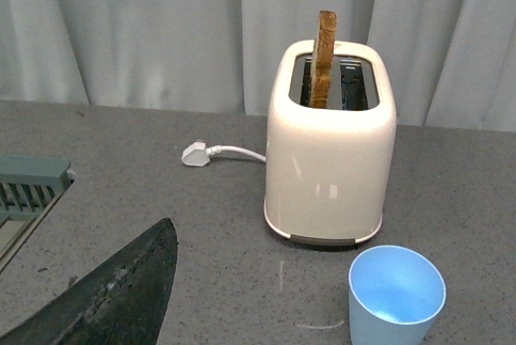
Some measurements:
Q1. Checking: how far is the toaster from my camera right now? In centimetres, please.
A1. 41.0

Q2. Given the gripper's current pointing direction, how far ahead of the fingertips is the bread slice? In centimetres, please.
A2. 30.8

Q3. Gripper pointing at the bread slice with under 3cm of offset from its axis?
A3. Nope

